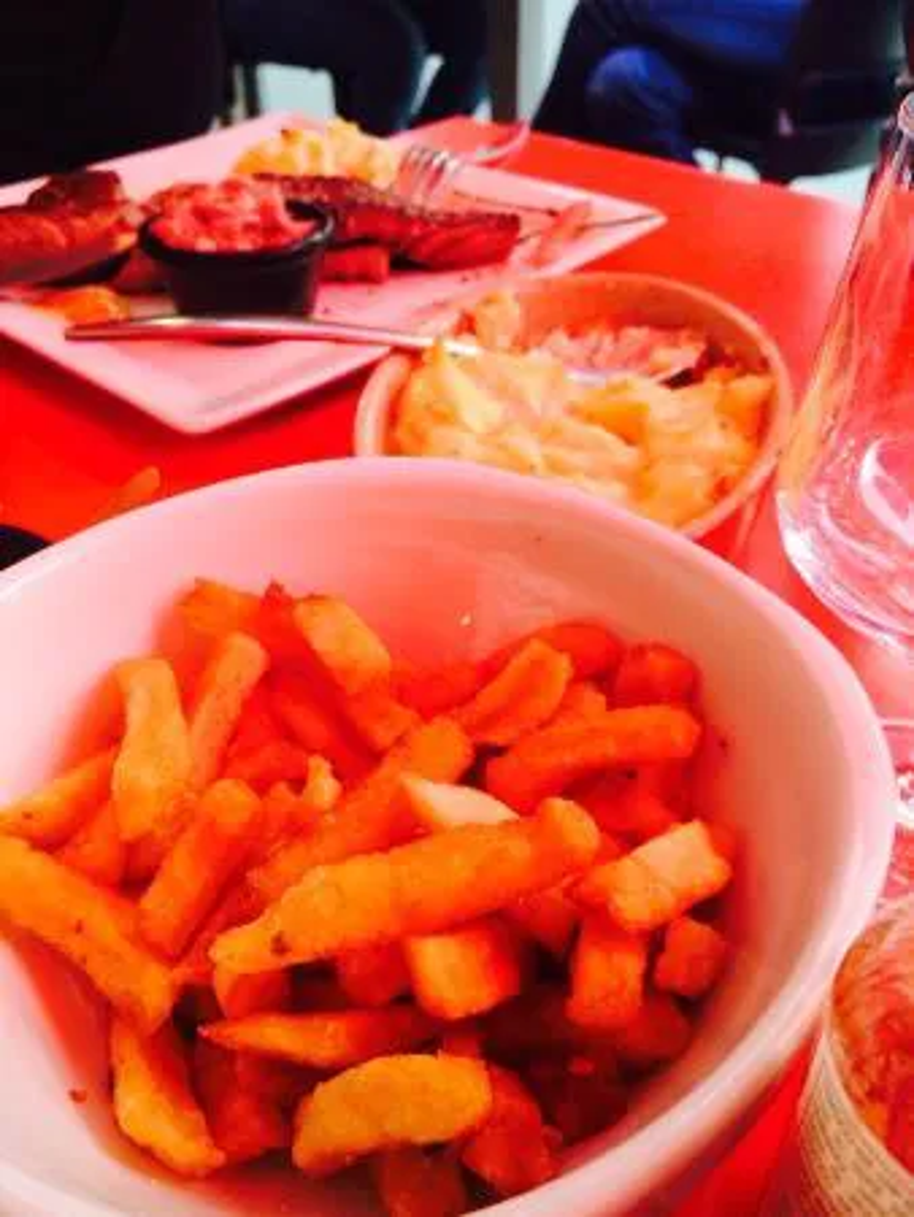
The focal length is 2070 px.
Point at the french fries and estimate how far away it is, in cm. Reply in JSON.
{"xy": [412, 888], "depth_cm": 42.4}
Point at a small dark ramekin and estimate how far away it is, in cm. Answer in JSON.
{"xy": [244, 271], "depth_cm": 71.8}
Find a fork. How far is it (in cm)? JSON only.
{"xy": [447, 163], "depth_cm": 87.0}
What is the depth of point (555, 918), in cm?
44.1
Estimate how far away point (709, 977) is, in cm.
43.9
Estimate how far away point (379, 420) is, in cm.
63.1
